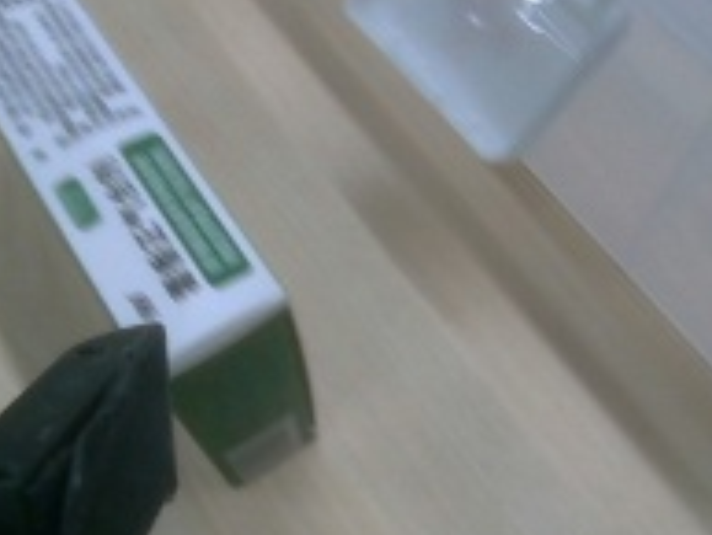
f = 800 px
3D dist the spot at pixel <226, 396> to the spot at pixel <706, 311> (meters): 0.154
depth reading for the spot at pixel <418, 53> (meters): 0.216
less depth (the spot at pixel <429, 164> vs the spot at pixel <462, 60>): spot at pixel <462, 60>
sensor-to-spot at pixel <226, 396> distance (meters): 0.155
front-most of the spot at pixel <706, 311>, the spot at pixel <153, 178>: spot at pixel <153, 178>
line length the spot at pixel <112, 27> to the spot at pixel <429, 164> (meters): 0.125
camera-to-spot at pixel <112, 27> distance (meters): 0.292
